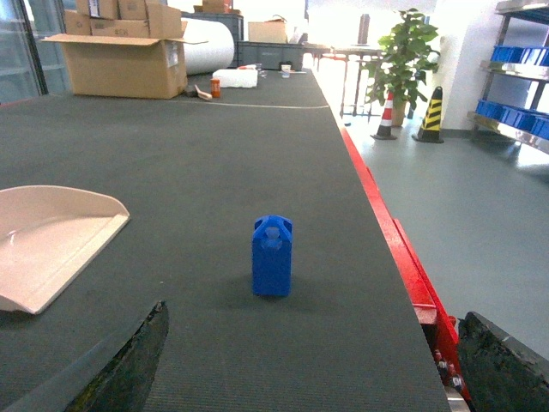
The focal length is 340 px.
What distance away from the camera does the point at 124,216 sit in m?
0.57

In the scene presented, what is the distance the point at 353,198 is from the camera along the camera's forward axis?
2.267 feet

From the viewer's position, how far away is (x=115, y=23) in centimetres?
142.3

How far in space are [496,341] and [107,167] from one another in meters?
0.85

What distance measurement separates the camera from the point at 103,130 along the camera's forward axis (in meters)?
1.06

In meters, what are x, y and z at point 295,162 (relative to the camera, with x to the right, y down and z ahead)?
(0.039, -0.126, 0.875)

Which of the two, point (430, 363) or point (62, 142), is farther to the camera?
point (62, 142)

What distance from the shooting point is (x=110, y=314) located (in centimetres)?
38.2

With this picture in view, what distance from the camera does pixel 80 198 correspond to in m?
0.56

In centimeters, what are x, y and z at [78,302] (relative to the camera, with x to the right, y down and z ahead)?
(-23.6, 10.6, 39.8)

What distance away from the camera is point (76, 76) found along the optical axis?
1.53 meters

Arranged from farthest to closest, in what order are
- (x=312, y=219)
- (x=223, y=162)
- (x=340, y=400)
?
(x=223, y=162) > (x=312, y=219) > (x=340, y=400)

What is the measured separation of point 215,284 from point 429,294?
0.27m

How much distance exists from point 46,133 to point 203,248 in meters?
0.82

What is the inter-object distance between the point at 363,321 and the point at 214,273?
0.651 feet

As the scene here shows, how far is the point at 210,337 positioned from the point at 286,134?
83.8 cm

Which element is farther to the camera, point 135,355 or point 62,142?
point 62,142

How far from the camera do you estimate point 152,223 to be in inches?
22.49

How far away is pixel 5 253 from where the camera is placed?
0.47 meters

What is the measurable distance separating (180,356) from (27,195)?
38.3 cm

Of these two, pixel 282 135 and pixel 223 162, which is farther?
pixel 282 135

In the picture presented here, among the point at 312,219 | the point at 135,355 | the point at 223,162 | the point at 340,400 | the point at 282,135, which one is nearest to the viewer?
the point at 135,355

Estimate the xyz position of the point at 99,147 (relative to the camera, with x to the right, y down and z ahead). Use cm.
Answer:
(-48.6, -17.4, 91.7)
